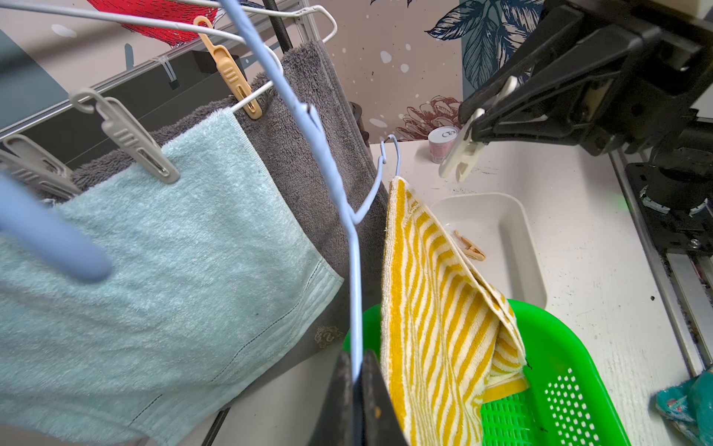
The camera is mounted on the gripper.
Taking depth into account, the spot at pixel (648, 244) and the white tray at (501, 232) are 0.20 m apart.
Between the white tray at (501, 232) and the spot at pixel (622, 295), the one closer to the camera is the spot at pixel (622, 295).
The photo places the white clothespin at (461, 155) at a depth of 0.18 m.
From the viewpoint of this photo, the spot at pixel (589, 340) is 0.34 m away.
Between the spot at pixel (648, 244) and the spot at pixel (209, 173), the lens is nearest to the spot at pixel (209, 173).
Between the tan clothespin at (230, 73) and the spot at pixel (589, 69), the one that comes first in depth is the spot at pixel (589, 69).
